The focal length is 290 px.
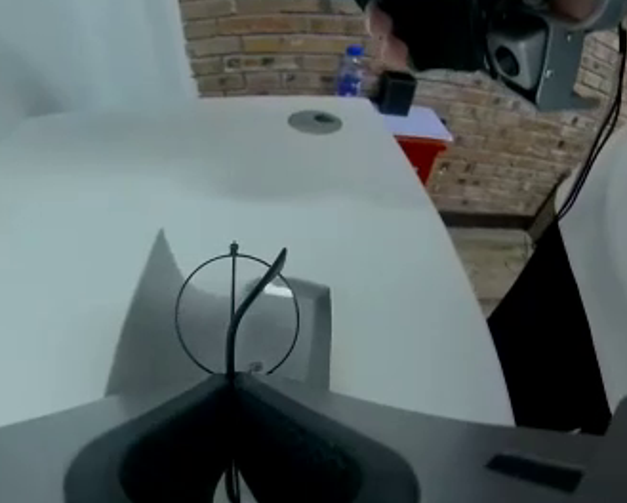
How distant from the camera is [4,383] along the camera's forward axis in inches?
4.32

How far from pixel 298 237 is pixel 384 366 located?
0.117 meters

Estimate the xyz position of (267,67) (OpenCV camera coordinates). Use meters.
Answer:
(-0.132, -0.652, 0.898)

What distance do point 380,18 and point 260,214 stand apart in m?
0.174

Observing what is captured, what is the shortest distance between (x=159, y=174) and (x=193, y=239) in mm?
114

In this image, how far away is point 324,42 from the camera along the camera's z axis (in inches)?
33.73

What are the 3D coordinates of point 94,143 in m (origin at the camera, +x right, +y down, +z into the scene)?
(-0.295, -0.151, 0.301)

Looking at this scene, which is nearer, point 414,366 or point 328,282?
point 414,366

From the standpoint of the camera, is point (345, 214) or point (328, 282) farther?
point (345, 214)

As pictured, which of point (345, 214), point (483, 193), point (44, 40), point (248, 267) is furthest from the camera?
point (483, 193)

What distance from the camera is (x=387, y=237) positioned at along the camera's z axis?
0.828 ft

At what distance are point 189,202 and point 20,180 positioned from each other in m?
0.255

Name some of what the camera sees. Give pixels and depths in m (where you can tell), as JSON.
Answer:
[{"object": "glasses", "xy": [237, 315]}, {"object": "light grey mat", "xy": [307, 332], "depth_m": 0.186}]

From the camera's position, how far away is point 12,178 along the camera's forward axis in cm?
23.5

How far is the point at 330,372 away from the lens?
16.8 centimetres

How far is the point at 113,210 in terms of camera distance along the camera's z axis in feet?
0.744

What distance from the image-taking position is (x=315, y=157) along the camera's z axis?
0.326 meters

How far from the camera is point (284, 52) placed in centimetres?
86.5
